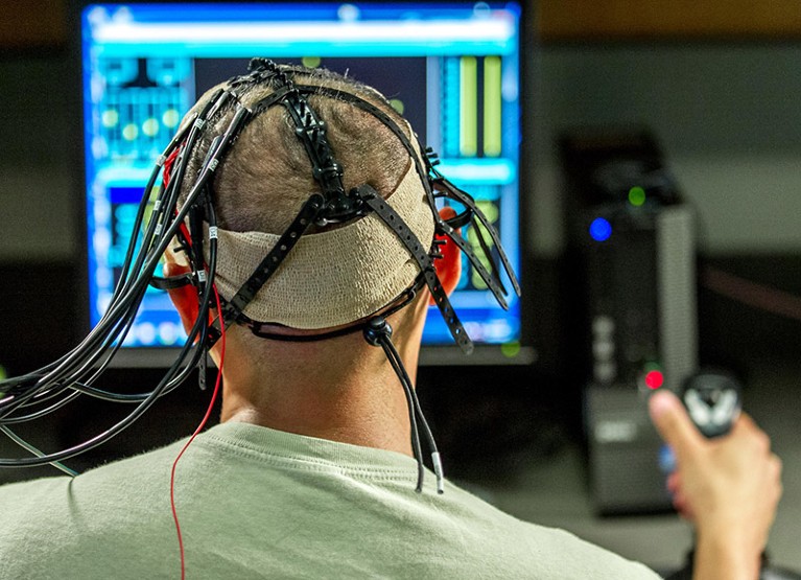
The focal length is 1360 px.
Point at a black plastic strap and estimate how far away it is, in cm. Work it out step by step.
Position in the image: (421, 262)
Edge pixels: (367, 185), (471, 350)
Size in pixels = √((471 - 367)² + (350 - 185)²) = 195 px
True size ≈ 11.7 cm
Depth = focal length · true size / size in pixels = 1360 · 11.7 / 195 = 81.6 cm
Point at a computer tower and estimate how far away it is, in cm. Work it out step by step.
Position in the image: (628, 308)
Edge pixels: (625, 136), (631, 512)
Size in pixels = √((631 - 625)² + (512 - 136)²) = 376 px
True size ≈ 35.9 cm
Depth = focal length · true size / size in pixels = 1360 · 35.9 / 376 = 129.9 cm
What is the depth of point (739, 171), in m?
1.479
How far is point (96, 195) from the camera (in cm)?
127.1
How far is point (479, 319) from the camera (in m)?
1.317
